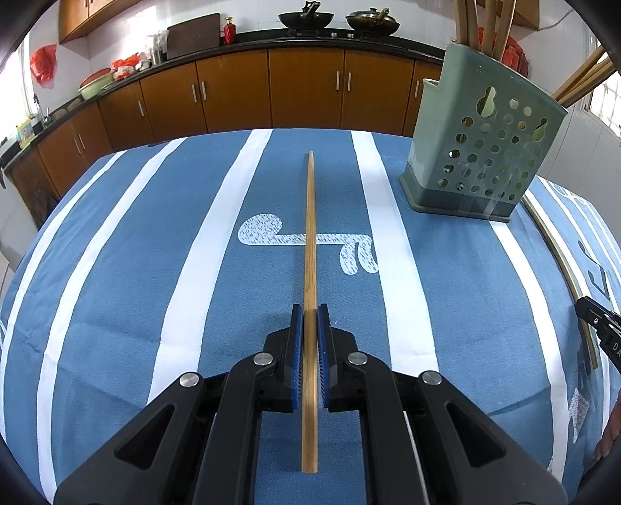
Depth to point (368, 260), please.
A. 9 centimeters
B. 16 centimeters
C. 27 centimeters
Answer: B.
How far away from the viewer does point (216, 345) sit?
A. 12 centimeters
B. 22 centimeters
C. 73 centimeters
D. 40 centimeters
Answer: A.
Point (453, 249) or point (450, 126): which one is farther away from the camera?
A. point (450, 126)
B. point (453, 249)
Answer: B.
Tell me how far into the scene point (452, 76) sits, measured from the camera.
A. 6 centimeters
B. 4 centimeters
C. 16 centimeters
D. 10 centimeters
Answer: D.
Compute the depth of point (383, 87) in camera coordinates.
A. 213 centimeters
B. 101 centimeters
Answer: B.
